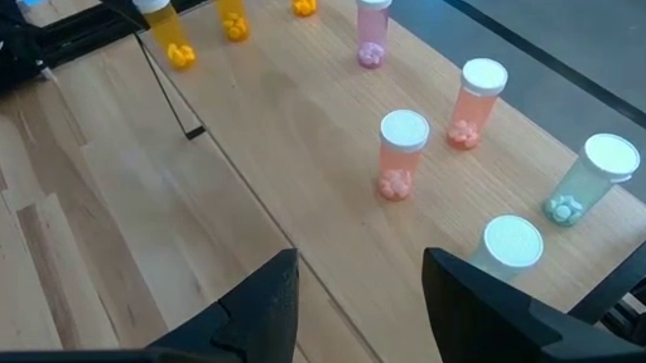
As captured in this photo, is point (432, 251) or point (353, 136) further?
point (353, 136)

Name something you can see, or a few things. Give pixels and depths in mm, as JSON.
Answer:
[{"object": "pink-purple bottle", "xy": [372, 23], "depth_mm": 306}]

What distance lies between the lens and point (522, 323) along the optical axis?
6.4 cm

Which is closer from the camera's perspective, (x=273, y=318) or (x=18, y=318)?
(x=273, y=318)

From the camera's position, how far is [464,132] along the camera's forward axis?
0.279m

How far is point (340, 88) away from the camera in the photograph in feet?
1.081

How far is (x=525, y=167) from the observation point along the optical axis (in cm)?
27.8

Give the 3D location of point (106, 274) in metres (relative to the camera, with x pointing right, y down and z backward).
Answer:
(-0.218, 0.094, -0.409)

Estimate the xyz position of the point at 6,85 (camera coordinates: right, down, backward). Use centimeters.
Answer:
(-42.6, -13.0, -55.4)

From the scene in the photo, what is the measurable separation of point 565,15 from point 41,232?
2174 mm

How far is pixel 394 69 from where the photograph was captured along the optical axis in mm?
338

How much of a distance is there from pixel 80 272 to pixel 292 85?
290 mm

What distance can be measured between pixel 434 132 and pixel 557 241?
109 mm

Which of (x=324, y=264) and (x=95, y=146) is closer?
(x=324, y=264)

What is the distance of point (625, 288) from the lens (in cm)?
19.8

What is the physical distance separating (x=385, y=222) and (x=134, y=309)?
0.892ft

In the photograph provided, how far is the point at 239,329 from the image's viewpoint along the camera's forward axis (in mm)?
63

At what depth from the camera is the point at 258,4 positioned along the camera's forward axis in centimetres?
39.7
